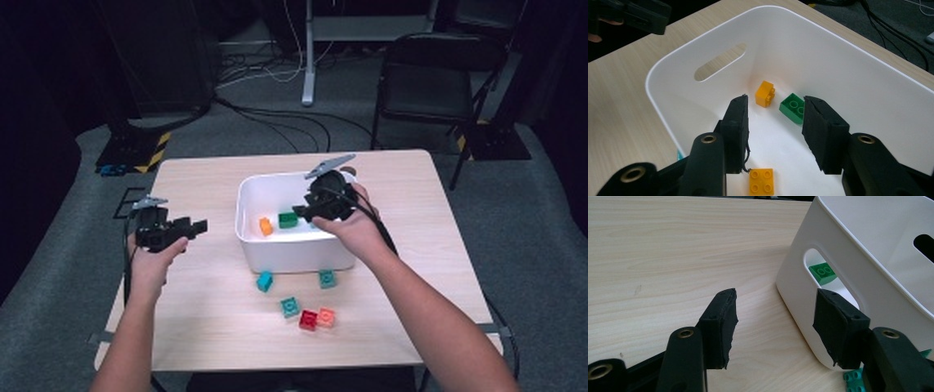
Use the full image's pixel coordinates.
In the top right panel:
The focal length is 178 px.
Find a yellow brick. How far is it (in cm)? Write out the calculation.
Pixel: (762, 180)
Edges: (749, 182), (773, 182)
Span in the image = 773 - 749 = 24 px
True span ≈ 3.1 cm
Distance = focal length * true span / span in the image = 178 * 3.1 / 24 = 23.0 cm
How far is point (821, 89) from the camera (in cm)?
25.3
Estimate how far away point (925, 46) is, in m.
1.254
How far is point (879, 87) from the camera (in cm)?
18.2
